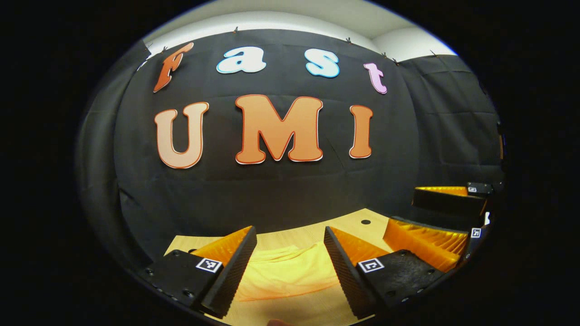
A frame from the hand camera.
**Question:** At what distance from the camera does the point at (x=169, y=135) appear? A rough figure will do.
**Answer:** 43 cm

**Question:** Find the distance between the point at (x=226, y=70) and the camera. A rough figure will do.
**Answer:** 46 cm

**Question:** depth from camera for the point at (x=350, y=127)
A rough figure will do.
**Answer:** 63 cm

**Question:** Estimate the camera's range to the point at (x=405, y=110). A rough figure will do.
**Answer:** 70 cm

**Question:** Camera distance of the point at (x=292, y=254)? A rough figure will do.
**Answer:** 48 cm

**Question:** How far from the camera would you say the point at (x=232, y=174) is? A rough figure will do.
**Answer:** 53 cm

